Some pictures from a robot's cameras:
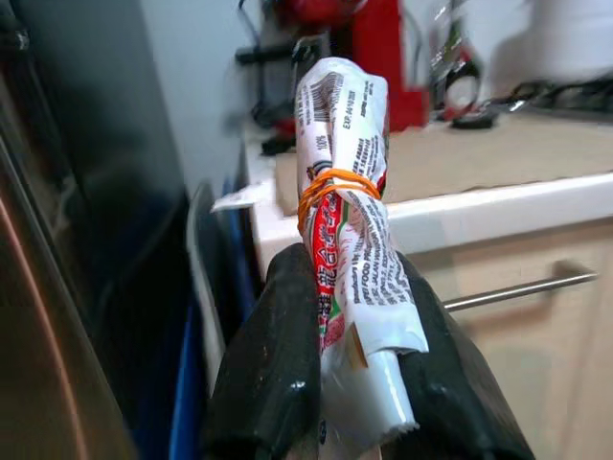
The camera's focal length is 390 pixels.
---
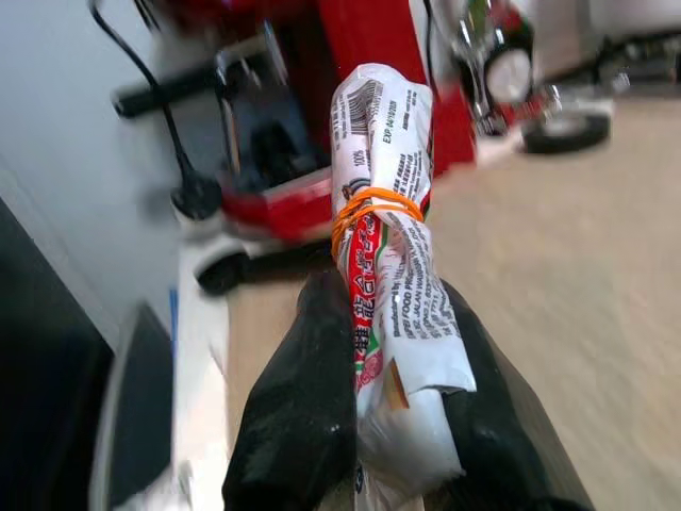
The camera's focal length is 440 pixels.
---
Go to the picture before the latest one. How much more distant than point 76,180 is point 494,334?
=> My estimate is 9.1 cm.
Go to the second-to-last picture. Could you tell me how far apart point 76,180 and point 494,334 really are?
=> Close to 40.6 cm.
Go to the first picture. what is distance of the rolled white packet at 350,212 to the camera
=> 9.0 cm from the camera.
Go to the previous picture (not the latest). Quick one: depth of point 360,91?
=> The camera is 12.9 cm from point 360,91.
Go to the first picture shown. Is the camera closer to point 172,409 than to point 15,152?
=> No
